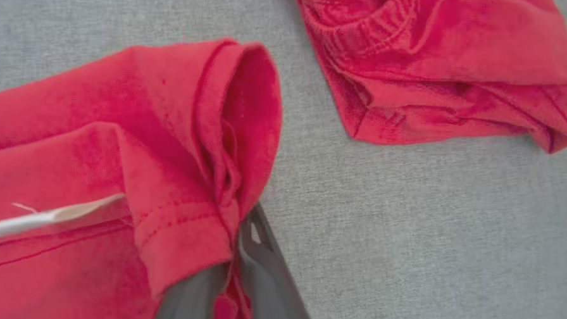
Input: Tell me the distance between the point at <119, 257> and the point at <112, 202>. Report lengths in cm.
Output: 2.4cm
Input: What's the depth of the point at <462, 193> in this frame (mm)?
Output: 177mm
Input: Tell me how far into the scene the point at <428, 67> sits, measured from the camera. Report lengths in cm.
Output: 15.4cm
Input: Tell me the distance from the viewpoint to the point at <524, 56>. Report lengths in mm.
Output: 149mm
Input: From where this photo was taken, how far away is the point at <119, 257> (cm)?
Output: 12.1cm
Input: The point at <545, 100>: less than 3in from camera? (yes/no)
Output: No
